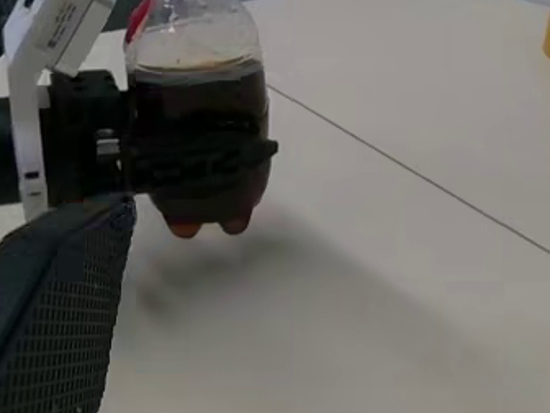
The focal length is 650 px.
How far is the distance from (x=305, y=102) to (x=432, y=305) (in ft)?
0.889

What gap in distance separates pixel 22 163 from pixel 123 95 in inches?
2.18

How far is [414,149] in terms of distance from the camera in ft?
1.613

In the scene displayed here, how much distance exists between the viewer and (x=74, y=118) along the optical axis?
281 mm

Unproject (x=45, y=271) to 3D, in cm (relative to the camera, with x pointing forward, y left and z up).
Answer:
(7.1, 2.5, -0.7)

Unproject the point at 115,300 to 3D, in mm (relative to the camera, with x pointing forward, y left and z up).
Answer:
(98, 24, -14)

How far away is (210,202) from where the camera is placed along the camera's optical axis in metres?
0.324

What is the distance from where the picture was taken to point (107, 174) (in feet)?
0.969

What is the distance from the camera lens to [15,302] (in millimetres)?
67

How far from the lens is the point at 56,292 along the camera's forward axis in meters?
0.073

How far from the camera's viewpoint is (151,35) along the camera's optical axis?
293mm

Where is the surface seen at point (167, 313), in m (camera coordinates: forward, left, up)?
(0.344, 0.056, -0.056)

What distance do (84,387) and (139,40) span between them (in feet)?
0.787

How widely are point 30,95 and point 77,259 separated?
205mm

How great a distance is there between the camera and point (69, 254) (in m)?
0.077

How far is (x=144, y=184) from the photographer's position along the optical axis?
303 millimetres
